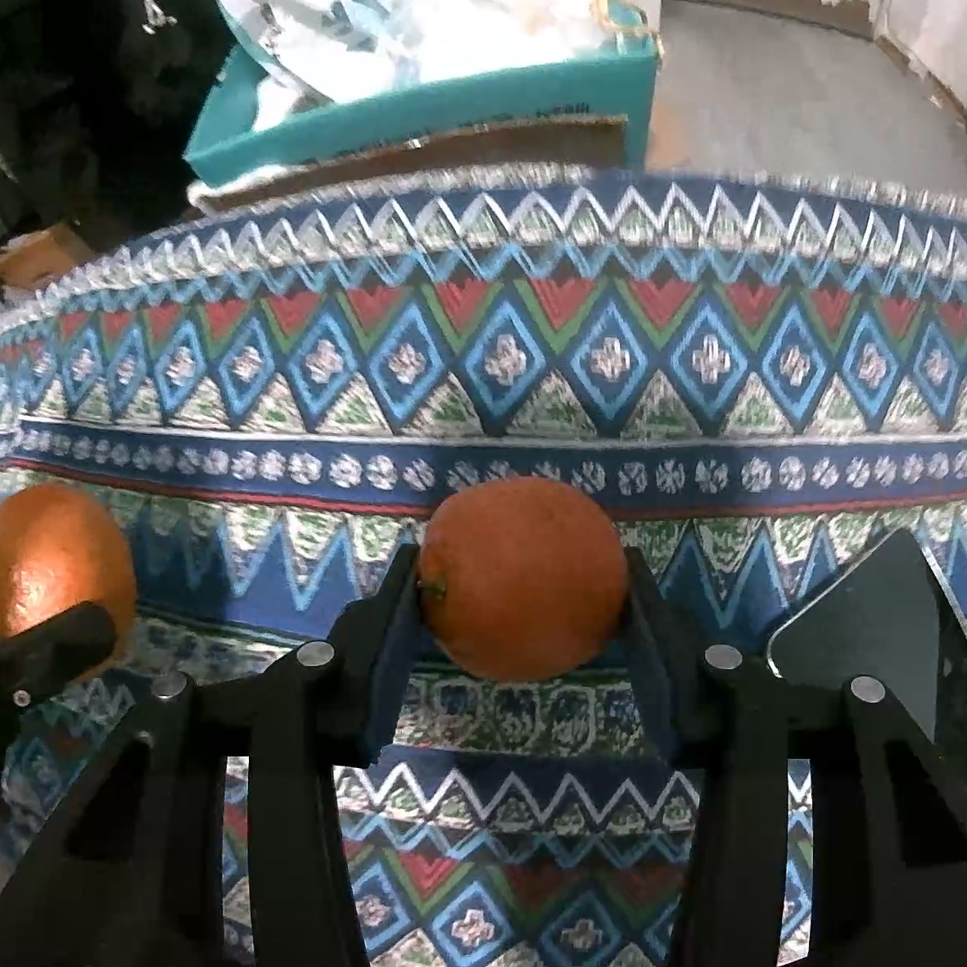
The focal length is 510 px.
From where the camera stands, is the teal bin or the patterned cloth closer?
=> the patterned cloth
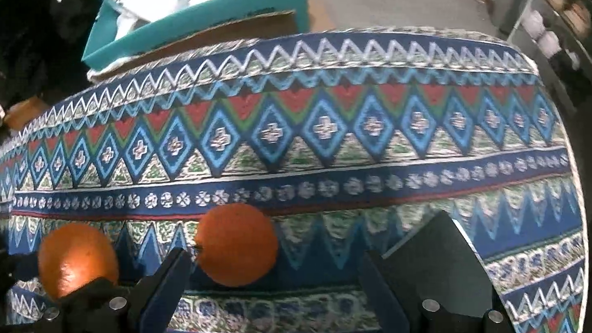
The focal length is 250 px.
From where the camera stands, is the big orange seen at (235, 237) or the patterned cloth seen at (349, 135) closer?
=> the big orange
